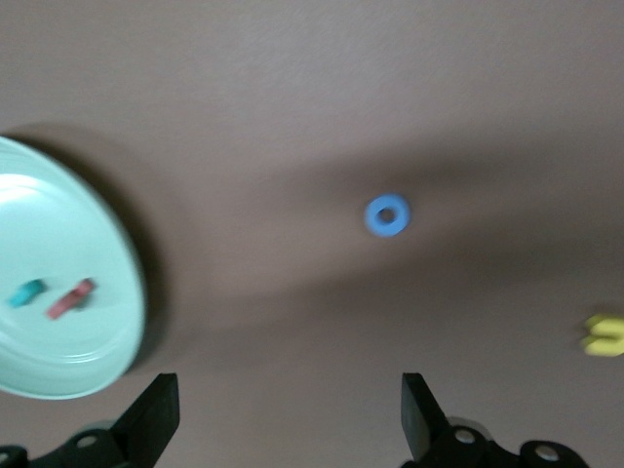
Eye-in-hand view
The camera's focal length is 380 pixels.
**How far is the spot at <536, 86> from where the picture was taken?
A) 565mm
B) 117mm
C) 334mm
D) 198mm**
D

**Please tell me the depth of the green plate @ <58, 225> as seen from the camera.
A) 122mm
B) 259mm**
B

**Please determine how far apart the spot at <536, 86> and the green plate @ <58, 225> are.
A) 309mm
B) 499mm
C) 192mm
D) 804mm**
A

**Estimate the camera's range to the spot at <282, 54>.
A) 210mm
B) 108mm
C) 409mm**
A

